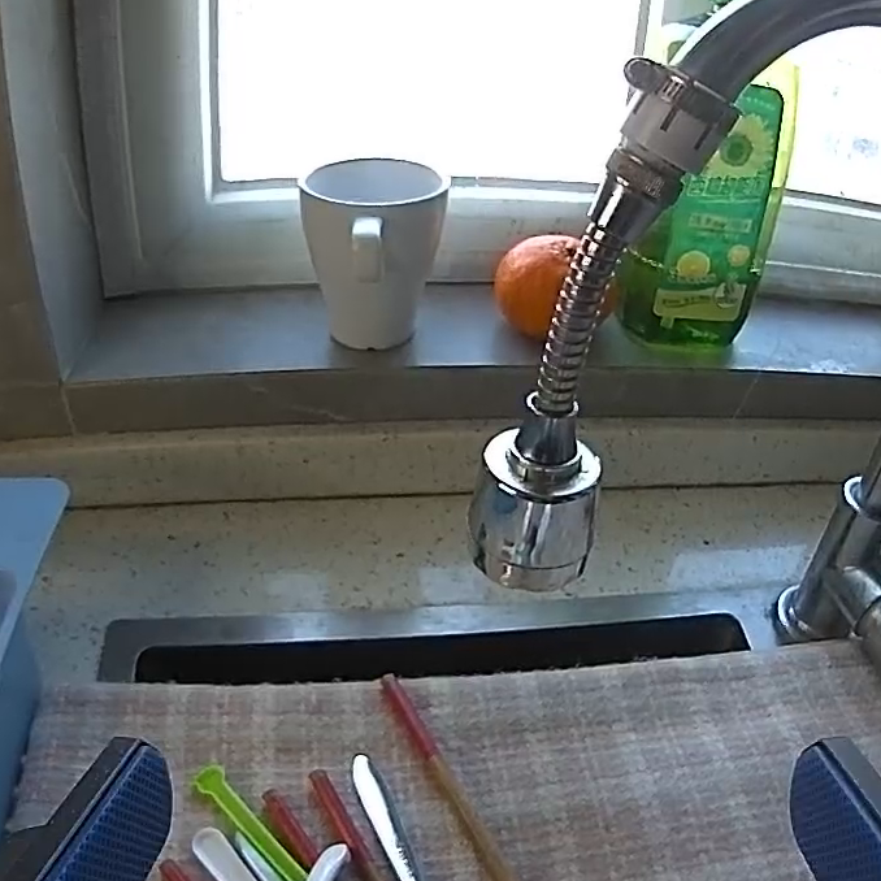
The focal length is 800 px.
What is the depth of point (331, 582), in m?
0.447
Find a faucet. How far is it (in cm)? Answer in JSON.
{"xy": [534, 497], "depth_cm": 28.3}
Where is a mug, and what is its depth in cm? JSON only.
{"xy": [368, 216], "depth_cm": 39.2}
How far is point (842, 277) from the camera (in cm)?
58.9
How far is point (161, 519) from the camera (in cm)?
47.1
